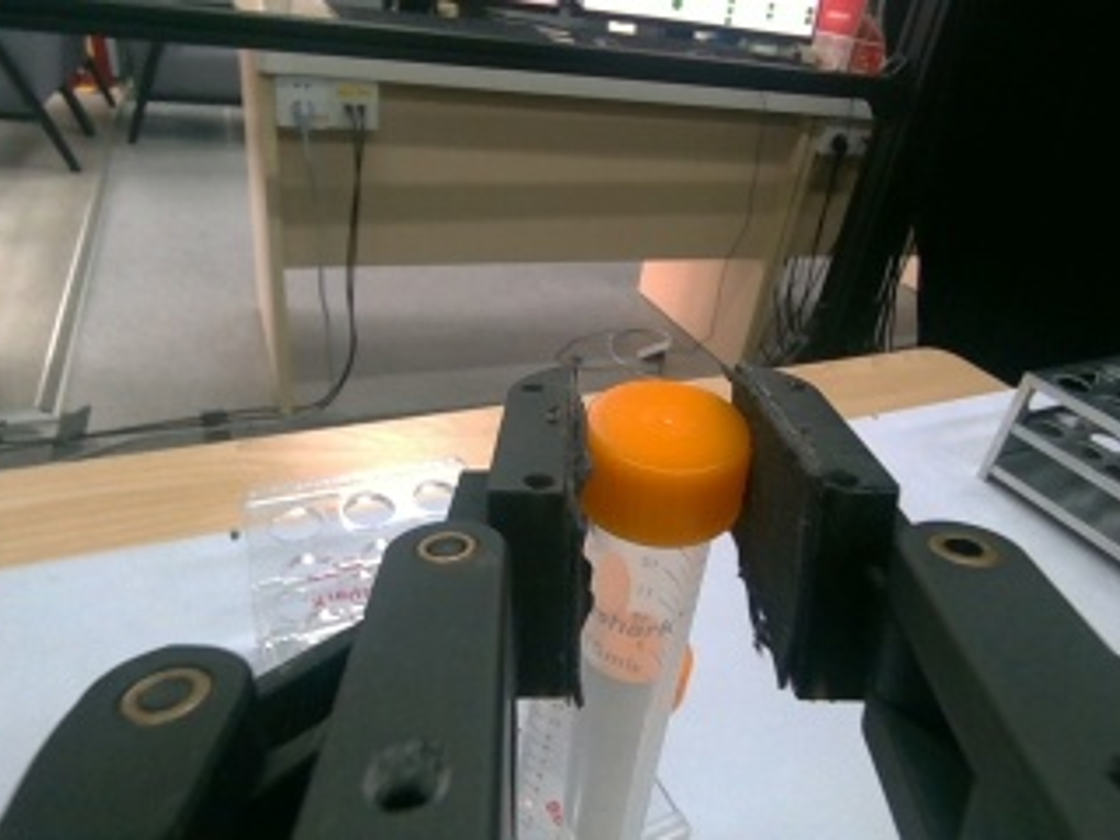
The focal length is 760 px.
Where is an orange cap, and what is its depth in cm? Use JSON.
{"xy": [666, 432], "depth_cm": 10.4}
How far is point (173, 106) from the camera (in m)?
3.722
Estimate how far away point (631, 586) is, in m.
0.104
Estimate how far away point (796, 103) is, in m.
1.617
